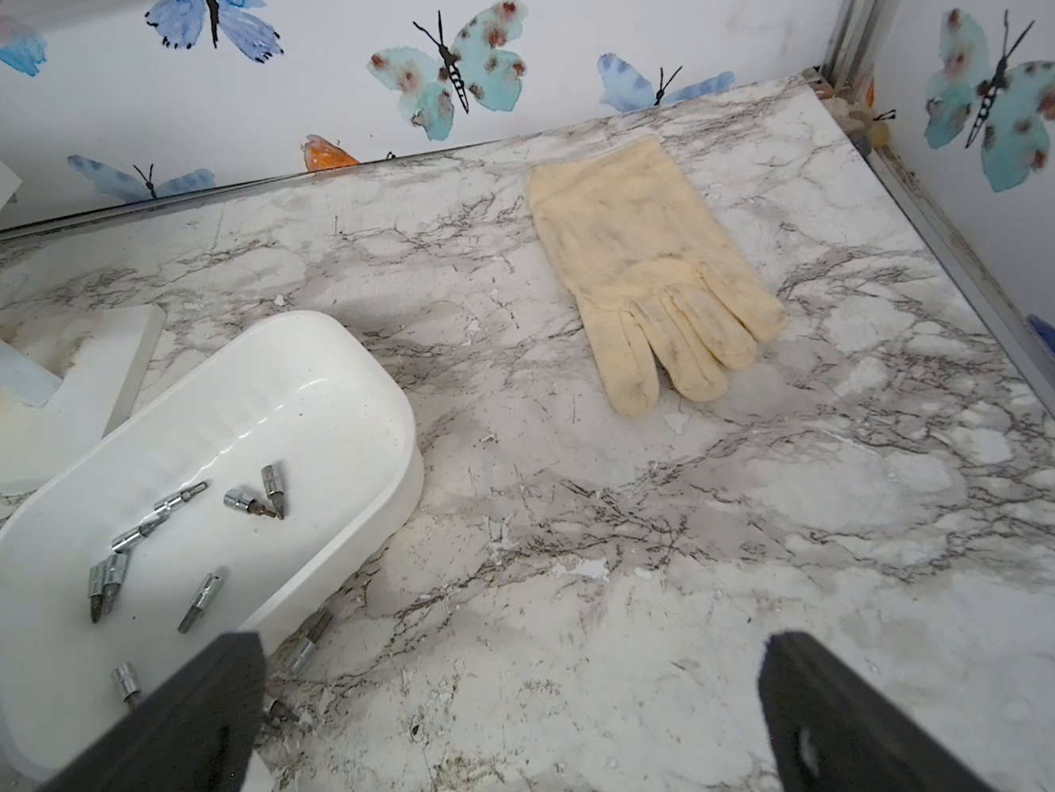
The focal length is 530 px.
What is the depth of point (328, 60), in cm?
49.2
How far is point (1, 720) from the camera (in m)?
0.25
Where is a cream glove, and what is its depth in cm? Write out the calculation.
Location: (650, 264)
Opposite edges: (578, 303), (729, 238)
Size in pixels = √((729 − 578)² + (303 − 238)²) = 164 px
True size ≈ 12.8 cm
Distance from the camera = focal length × true size ÷ size in pixels = 530 × 12.8 ÷ 164 = 41.4 cm
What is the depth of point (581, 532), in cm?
32.4
